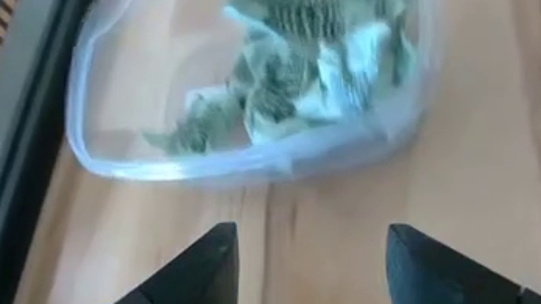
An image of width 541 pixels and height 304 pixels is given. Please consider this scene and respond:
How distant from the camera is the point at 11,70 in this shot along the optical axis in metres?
1.806

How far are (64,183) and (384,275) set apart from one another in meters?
0.170

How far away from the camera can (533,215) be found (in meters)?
0.167

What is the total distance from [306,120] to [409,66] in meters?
0.038

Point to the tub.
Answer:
[248, 52]

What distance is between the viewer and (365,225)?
18.9 centimetres

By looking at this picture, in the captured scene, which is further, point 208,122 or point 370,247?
point 208,122

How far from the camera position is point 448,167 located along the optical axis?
0.184 m

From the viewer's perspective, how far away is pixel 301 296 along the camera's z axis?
0.619ft

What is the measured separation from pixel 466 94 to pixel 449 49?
0.022 m

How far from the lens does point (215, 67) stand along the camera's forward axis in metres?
0.246

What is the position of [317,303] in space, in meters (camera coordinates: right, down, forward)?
(0.017, 0.056, 0.185)

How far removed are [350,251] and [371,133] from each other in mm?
51

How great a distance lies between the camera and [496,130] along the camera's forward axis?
0.182 metres

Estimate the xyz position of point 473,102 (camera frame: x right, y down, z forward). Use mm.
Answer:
(76, -19, 189)

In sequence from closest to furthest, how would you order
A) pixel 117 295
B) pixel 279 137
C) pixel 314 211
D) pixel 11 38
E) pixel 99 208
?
pixel 279 137 → pixel 314 211 → pixel 117 295 → pixel 99 208 → pixel 11 38

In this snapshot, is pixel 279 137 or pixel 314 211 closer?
pixel 279 137

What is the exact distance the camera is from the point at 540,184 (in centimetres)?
16.9
